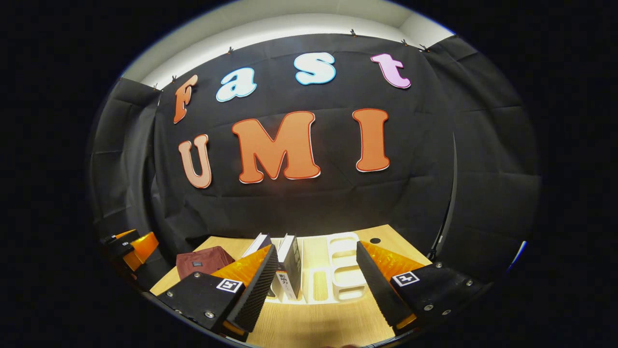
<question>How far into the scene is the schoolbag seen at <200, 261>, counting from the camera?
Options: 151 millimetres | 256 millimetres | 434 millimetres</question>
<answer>434 millimetres</answer>
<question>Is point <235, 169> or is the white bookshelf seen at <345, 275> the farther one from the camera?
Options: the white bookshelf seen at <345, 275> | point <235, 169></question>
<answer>point <235, 169></answer>
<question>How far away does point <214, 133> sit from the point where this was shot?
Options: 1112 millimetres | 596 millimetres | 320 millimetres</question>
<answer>596 millimetres</answer>
